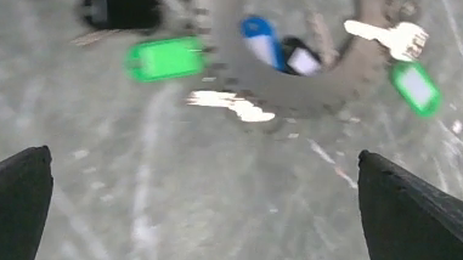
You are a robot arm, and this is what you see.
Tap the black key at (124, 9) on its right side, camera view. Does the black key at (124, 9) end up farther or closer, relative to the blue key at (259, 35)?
farther
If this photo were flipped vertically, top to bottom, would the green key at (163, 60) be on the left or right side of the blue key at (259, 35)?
left
